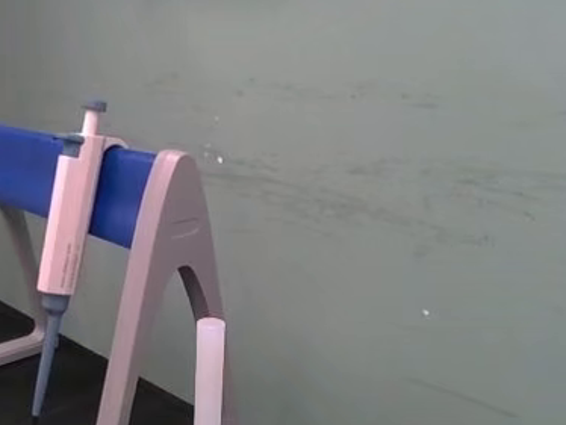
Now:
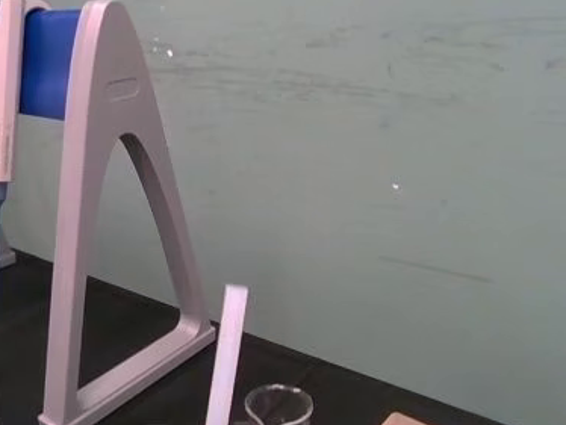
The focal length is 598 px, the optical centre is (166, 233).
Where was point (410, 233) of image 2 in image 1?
[438, 358]
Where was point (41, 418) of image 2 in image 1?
out of view
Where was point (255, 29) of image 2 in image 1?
[302, 150]
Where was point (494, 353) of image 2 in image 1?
out of view
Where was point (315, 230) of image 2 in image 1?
[345, 342]
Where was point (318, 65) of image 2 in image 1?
[359, 190]
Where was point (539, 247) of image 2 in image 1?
[564, 389]
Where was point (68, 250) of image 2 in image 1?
[122, 366]
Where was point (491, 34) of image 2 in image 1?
[524, 185]
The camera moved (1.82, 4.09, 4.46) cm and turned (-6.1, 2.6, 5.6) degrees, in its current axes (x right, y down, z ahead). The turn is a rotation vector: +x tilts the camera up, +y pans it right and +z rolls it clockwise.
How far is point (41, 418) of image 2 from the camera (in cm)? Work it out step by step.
In image 1: out of view, so can't triangulate
Depth: about 40.3 cm
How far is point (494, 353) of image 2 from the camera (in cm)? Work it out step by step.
In image 1: out of view, so can't triangulate
Depth: about 63.7 cm
